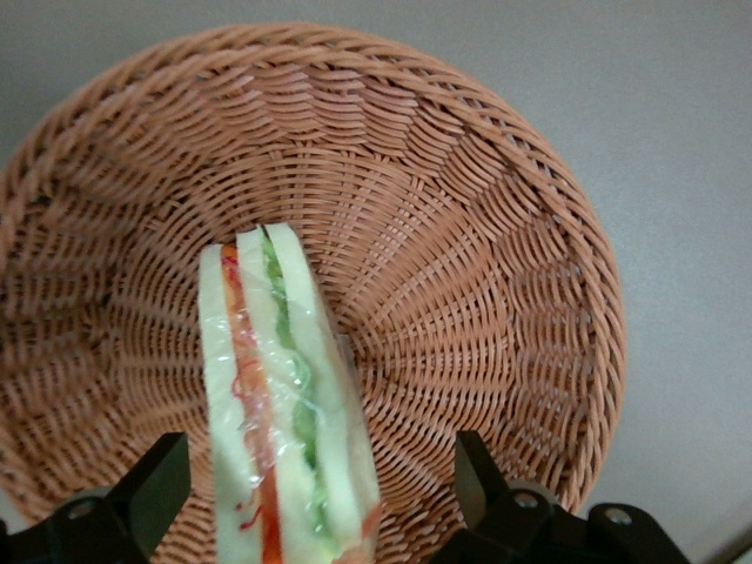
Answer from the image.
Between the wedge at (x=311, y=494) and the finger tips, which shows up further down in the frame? the wedge at (x=311, y=494)
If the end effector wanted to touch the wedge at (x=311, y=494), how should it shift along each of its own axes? left by 0.5 inches; down by 0.9 inches; back by 0.1 inches
